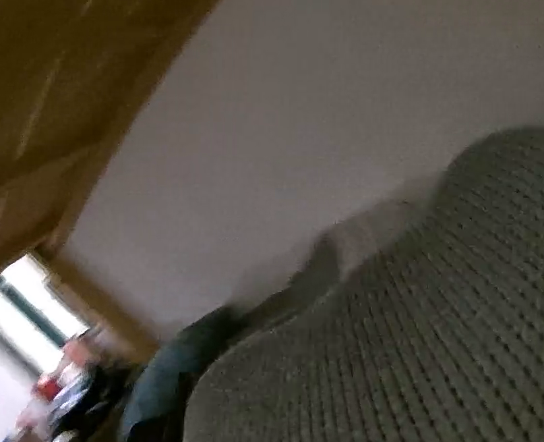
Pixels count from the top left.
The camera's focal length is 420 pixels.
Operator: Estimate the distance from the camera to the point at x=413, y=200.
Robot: About 1.09 m.
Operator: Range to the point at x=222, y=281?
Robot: About 1.34 m.
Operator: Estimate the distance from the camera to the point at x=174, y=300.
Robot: About 1.42 m.
